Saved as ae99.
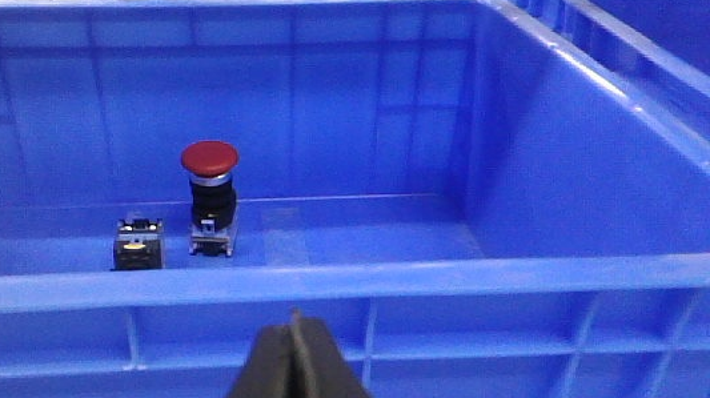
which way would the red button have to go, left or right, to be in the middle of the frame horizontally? Right
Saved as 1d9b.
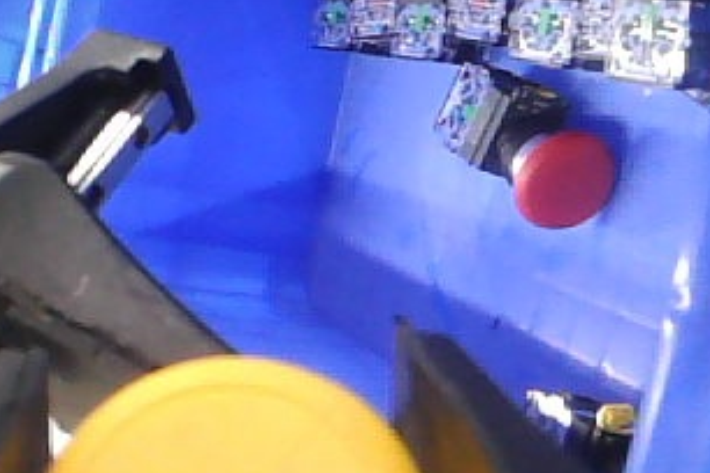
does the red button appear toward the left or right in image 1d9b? Right
